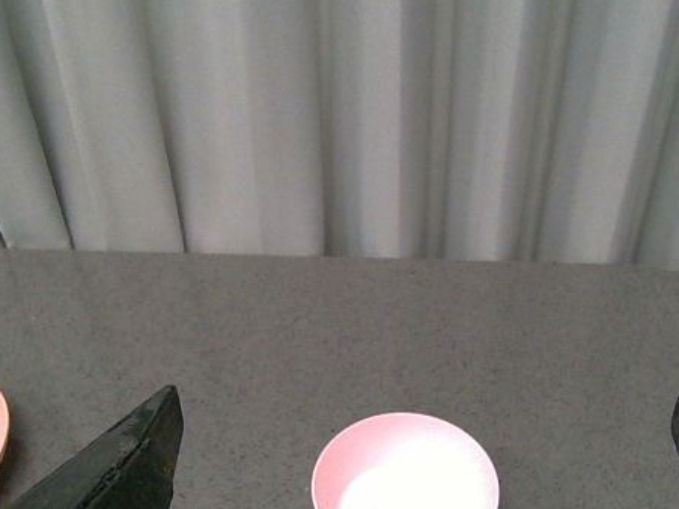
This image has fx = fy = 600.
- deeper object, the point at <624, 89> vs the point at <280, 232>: point at <280, 232>
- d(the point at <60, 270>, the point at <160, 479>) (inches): 27.5
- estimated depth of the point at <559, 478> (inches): 17.2
